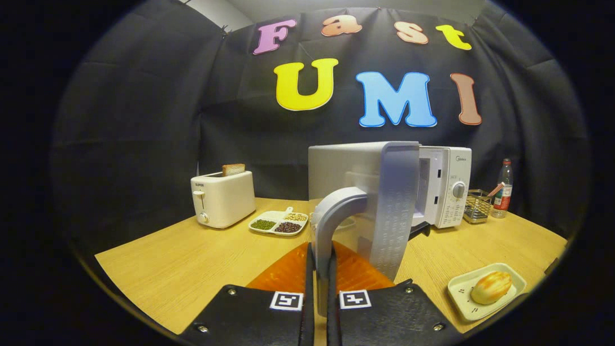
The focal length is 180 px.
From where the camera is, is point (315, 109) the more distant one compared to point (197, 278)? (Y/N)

Y

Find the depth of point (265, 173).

Around 84.2 centimeters

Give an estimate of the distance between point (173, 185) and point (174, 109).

Around 43.0 centimeters

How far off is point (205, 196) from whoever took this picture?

Around 45.6 centimeters

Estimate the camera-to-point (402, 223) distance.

Around 10.7 centimeters

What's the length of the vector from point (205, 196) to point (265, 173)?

Around 40.3 centimeters

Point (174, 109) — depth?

Around 69.1 centimeters

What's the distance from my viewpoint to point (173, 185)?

Around 73.2 centimeters

